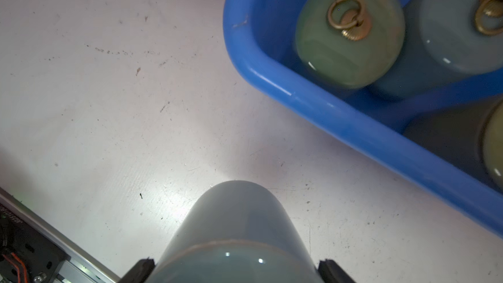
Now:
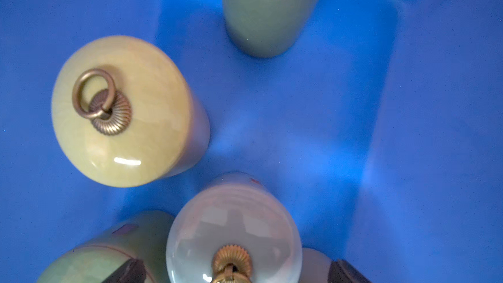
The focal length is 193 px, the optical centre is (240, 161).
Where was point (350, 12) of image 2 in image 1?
out of view
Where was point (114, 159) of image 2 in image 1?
out of view
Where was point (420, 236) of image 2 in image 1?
out of view
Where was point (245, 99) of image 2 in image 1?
out of view
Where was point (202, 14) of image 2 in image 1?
out of view
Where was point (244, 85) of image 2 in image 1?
out of view
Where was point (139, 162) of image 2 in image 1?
out of view
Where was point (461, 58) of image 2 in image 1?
out of view
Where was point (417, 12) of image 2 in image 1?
out of view
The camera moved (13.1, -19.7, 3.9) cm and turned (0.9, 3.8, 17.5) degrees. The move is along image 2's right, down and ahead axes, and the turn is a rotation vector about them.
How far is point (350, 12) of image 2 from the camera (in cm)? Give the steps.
In image 1: out of view, so can't triangulate
Depth by eye ≈ 19.2 cm
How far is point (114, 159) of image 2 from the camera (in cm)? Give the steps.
In image 1: out of view, so can't triangulate
Depth by eye ≈ 10.8 cm
